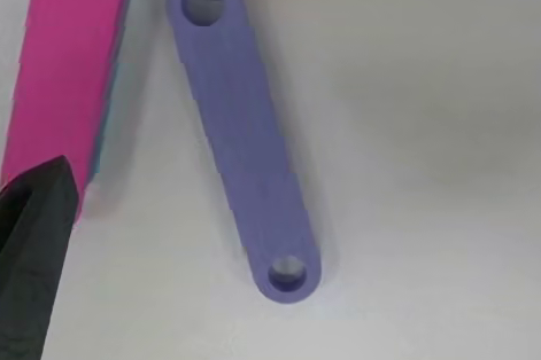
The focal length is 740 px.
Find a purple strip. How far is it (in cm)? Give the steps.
Location: (242, 133)
Opposite edges: (209, 146), (280, 122)
Size in pixels = √((280 - 209)² + (146 - 122)²) = 75 px
Real size ≈ 1.9 cm
Depth = focal length × real size / size in pixels = 740 × 1.9 / 75 = 18.7 cm
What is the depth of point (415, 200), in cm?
19.7
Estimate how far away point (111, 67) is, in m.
0.18
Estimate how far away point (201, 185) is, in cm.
19.4
